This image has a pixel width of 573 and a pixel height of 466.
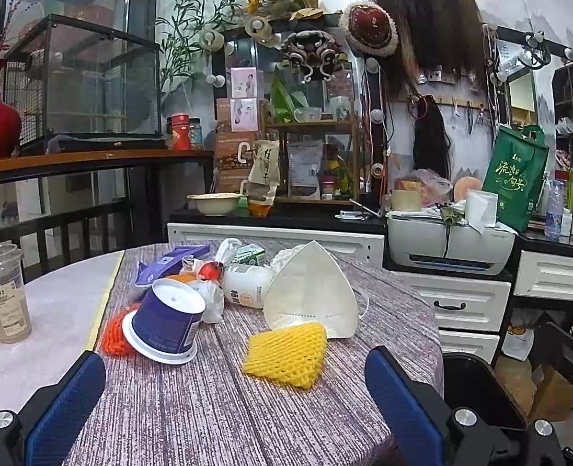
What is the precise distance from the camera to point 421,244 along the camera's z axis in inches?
34.51

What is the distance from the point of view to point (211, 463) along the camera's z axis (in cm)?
18.6

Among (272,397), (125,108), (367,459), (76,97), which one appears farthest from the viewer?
(125,108)

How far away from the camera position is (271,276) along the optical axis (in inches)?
17.71

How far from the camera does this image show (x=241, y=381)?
291 millimetres

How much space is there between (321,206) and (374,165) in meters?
0.28

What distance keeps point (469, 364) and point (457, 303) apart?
355 mm

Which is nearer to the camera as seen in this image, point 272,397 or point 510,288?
point 272,397

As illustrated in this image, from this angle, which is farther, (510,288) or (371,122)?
(371,122)

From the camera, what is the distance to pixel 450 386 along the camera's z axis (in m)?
0.59

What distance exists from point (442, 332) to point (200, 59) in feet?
5.15

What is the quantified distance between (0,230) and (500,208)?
187.8cm

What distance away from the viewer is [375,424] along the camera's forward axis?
23.1cm

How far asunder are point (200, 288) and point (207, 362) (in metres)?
0.10

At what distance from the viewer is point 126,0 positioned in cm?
139.8

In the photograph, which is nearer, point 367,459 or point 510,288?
point 367,459

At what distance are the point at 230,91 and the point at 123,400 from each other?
1.34 meters

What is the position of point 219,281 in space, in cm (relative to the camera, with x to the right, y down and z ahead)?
(-9.3, 6.8, 43.5)

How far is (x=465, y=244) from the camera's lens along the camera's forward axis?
2.698 ft

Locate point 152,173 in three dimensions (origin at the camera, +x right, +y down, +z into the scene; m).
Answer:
(-0.695, -0.327, 1.569)

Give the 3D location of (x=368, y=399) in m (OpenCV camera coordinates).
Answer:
(0.082, 0.152, 0.266)

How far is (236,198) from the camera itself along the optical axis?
1.12 m

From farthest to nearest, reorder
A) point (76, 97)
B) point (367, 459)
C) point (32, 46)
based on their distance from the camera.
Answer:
point (76, 97) > point (32, 46) > point (367, 459)
